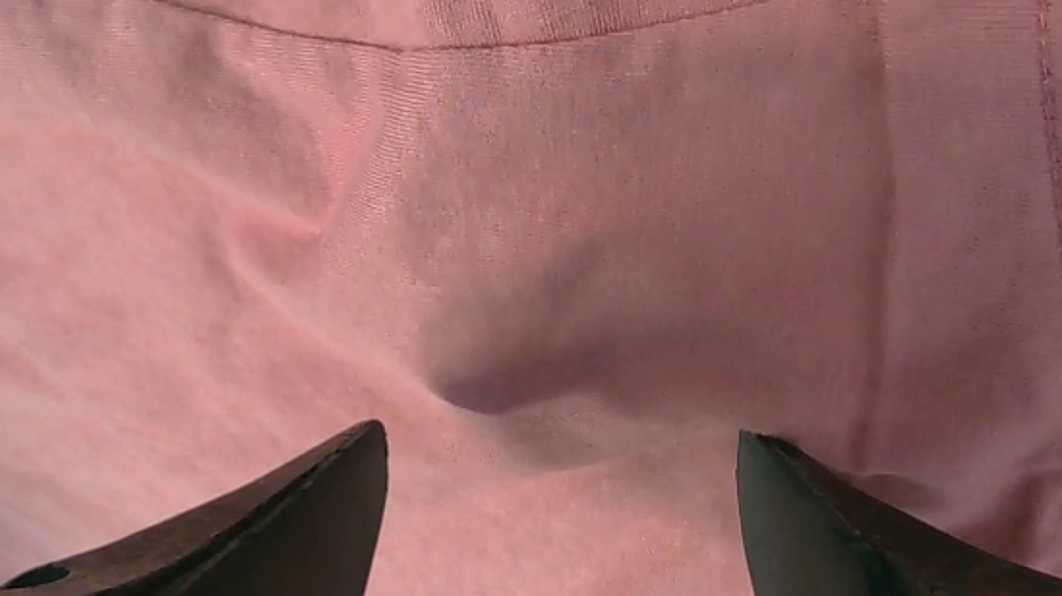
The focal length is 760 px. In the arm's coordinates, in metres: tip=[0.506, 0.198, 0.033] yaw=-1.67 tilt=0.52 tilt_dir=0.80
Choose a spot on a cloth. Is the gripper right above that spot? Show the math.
Cloth: at (585, 180)
Spot straight below the gripper: (582, 406)
Gap right in the picture ≈ 0.001 m
Gap up in the picture ≈ 0.048 m
Picture right, in the arm's axes = (cos(yaw), sin(yaw)) = (cos(-1.67), sin(-1.67)) = (-0.099, -0.995)
Picture up, in the arm's axes = (-sin(yaw), cos(yaw)) = (0.995, -0.099)
Move = gap right · picture right + gap up · picture up = 0.001 · (-0.099, -0.995) + 0.048 · (0.995, -0.099) = (0.048, -0.006) m
Target = tip + move = (0.506, 0.198) + (0.048, -0.006) = (0.554, 0.192) m
Distance to move = √(0.048² + (-0.006)²) = 0.048 m
Lined up (within 0.02 m)? 0.048 ≥ 0.02, so no
